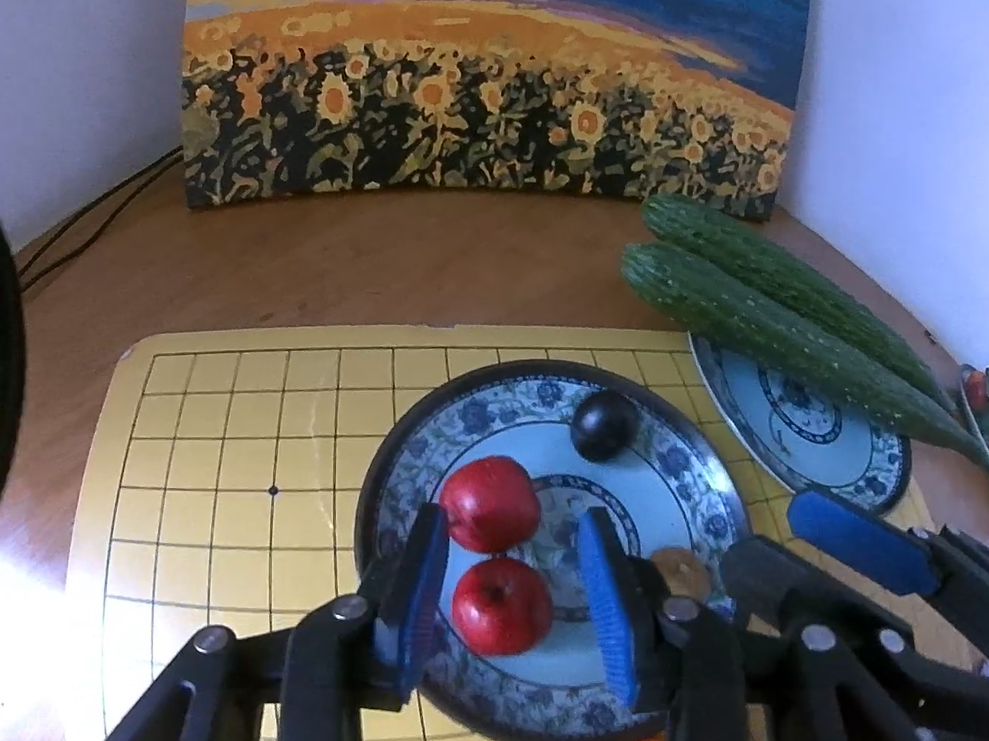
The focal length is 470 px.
Operator: Suppose two grippers wait at opposite side edges of the image. Which one, left or right, has the longer reach to the blue-patterned plate at pixel (691, 481)?
Robot: left
Operator: If you read the image row by row starting at the bottom edge, which of the sunflower painting or the dark plum comes up first?
Robot: the dark plum
